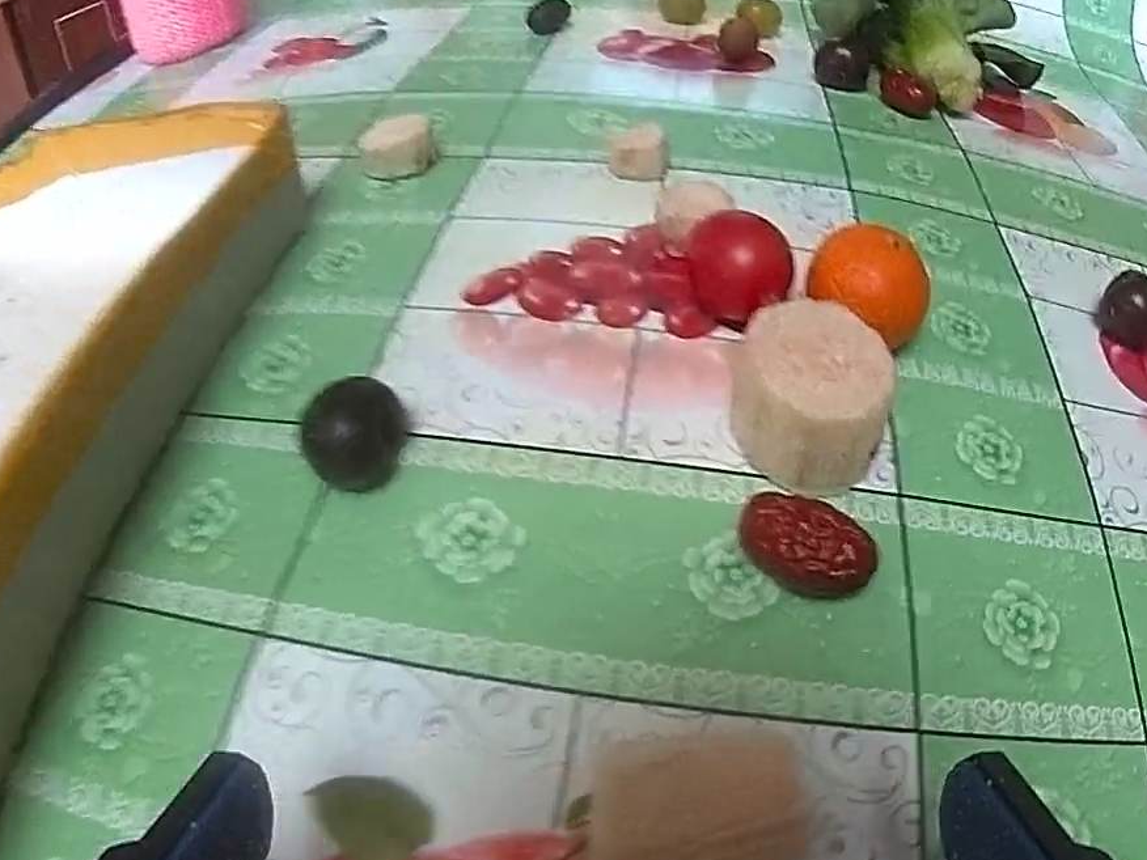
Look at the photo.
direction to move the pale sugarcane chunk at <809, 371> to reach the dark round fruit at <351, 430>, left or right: left
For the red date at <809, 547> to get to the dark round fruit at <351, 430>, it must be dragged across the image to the left.
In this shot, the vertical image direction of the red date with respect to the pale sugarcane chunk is down.
